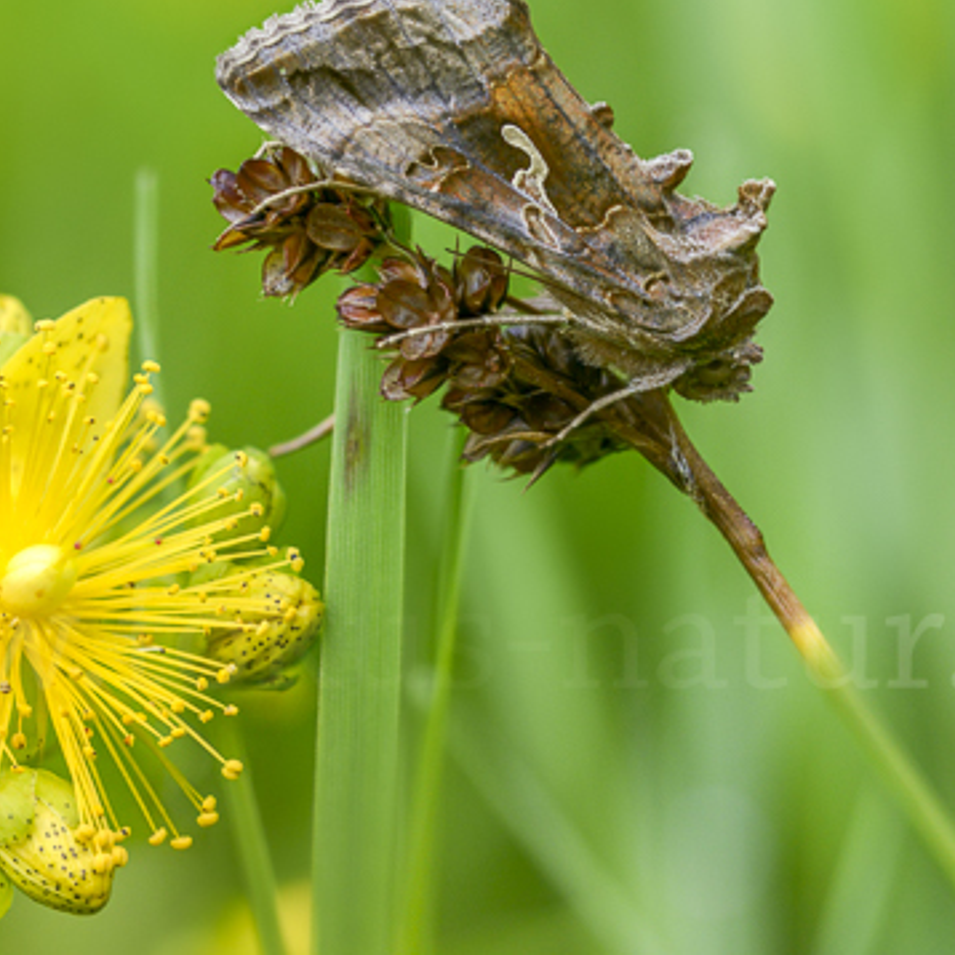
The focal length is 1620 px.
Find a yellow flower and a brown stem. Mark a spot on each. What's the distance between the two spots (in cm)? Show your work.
Yellow flower: pixel (14, 593), depth ≈ 5.8 cm
Brown stem: pixel (710, 502), depth ≈ 5.4 cm
Offset across the image ≈ 2.4 cm
Depth offset = 5.8 − 5.4 = 0.4 cm
Straight-line distance = √(offset across the image² + depth offset²) = √(2.4² + 0.4²) = 2.4 cm
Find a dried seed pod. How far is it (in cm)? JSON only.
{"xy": [294, 220], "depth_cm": 5.5}
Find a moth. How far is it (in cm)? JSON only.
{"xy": [513, 164], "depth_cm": 5.4}
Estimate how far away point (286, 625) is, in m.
0.053
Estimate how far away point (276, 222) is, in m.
0.054
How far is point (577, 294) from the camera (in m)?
0.054
